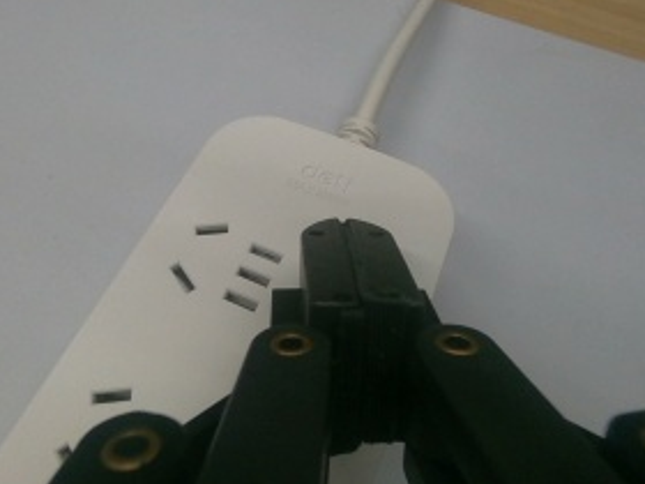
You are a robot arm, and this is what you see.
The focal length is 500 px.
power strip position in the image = (259,303)
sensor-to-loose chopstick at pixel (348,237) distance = can't see any loose chopstick
